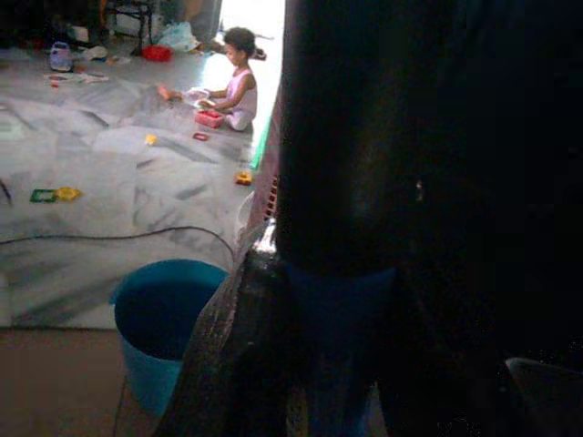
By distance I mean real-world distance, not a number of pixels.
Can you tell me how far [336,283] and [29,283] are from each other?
3.729ft

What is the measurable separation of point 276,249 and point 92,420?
90.7 cm

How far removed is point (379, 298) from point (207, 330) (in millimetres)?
30

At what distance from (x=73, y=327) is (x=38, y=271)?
0.21 metres

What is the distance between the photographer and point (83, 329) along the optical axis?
89.3 centimetres

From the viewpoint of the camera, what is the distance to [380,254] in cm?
6.2

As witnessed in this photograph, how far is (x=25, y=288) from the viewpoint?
37.07 inches

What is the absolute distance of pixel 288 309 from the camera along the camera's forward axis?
0.06 meters

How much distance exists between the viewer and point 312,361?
2.85 inches

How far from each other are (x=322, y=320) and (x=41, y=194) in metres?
1.45

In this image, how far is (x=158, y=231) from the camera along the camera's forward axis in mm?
1229

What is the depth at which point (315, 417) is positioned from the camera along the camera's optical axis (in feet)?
0.26

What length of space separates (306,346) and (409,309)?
0.02 metres

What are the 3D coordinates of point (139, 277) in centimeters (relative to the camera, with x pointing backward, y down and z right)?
(-77.7, 12.9, -32.0)

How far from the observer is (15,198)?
1.20 meters

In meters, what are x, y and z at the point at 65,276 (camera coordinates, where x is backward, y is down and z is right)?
(-0.997, 0.164, -0.611)

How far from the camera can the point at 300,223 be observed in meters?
0.06

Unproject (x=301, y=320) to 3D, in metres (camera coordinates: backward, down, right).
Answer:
(-0.068, 0.019, 0.001)
